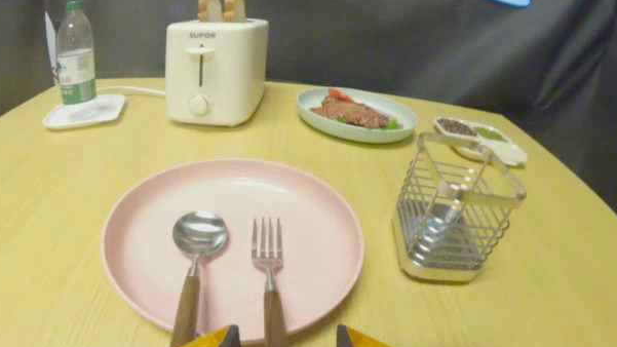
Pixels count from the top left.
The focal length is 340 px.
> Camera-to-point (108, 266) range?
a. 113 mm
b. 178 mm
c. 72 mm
b. 178 mm
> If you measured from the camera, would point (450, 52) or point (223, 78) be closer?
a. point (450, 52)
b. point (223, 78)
b. point (223, 78)
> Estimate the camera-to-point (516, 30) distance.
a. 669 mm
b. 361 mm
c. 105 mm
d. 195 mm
a. 669 mm
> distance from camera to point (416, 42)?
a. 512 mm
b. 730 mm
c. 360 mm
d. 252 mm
b. 730 mm
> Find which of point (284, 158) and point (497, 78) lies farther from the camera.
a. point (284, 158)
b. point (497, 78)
b. point (497, 78)
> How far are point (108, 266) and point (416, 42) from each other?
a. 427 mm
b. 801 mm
b. 801 mm
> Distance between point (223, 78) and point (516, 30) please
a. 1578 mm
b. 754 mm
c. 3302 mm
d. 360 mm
b. 754 mm
